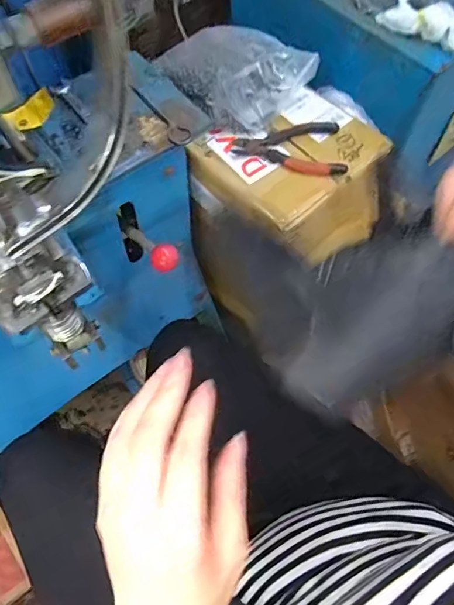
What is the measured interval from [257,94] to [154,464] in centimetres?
53.6

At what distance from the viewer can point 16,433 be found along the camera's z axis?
0.706m

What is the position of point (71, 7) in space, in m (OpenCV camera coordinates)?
(-0.081, -0.154, 0.233)

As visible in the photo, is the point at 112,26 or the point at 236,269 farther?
the point at 236,269

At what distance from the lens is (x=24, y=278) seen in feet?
1.166

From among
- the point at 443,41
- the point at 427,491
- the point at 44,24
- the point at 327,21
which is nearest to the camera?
the point at 44,24

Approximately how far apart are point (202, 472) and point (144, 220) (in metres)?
0.455

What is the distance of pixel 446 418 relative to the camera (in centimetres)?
56.5

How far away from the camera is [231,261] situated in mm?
664

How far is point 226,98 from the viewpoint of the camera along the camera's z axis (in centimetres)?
57.3

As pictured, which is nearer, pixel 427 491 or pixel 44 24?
pixel 44 24

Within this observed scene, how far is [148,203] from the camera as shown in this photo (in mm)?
602

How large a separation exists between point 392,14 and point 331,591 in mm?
703

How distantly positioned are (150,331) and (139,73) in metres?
0.408

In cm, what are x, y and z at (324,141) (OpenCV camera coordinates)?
(13.7, -22.7, 63.0)

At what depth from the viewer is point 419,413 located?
1.987ft

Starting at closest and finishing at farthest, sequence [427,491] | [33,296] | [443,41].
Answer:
[33,296] → [427,491] → [443,41]

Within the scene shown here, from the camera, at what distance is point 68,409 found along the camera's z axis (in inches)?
41.11

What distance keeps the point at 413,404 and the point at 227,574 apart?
456 millimetres

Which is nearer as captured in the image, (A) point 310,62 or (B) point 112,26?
(B) point 112,26

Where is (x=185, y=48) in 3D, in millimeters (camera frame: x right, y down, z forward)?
(-61, -374, 656)

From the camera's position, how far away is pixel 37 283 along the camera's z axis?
0.361 metres

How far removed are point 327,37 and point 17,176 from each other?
57.3cm
